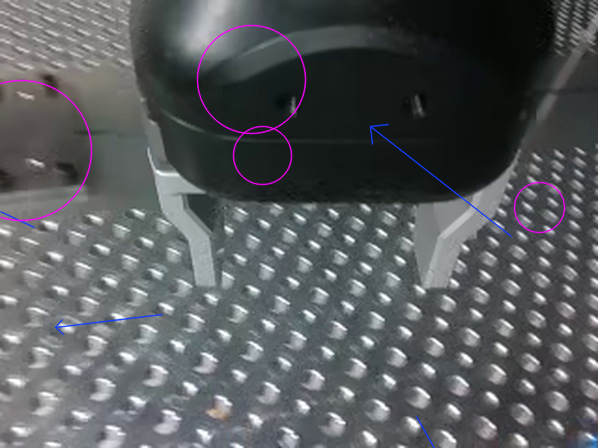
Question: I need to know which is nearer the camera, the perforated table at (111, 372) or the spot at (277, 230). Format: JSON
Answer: {"result": "perforated table at (111, 372)"}

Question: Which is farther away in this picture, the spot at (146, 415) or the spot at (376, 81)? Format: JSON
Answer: {"result": "spot at (146, 415)"}

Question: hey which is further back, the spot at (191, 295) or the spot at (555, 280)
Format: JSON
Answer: {"result": "spot at (555, 280)"}

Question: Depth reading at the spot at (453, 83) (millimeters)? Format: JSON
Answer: {"result_mm": 76}

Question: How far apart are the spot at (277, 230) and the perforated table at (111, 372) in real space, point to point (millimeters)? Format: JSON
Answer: {"result_mm": 110}

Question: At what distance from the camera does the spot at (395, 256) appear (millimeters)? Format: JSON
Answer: {"result_mm": 292}

